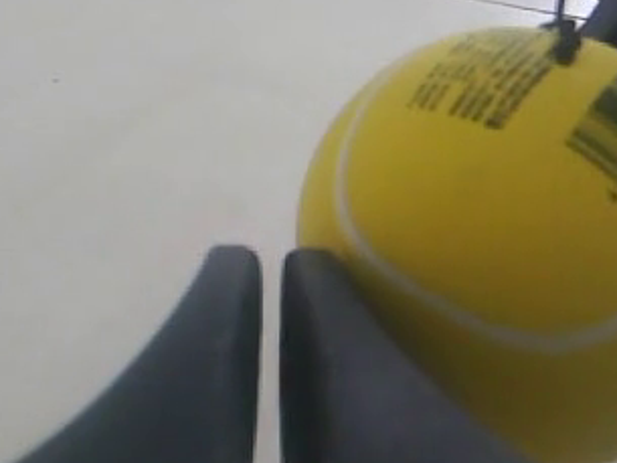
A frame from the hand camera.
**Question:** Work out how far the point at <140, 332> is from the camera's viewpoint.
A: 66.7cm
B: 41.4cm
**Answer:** B

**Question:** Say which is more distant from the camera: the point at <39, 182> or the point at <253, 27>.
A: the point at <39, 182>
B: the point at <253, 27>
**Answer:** B

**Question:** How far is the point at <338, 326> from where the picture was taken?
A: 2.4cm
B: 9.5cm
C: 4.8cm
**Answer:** B

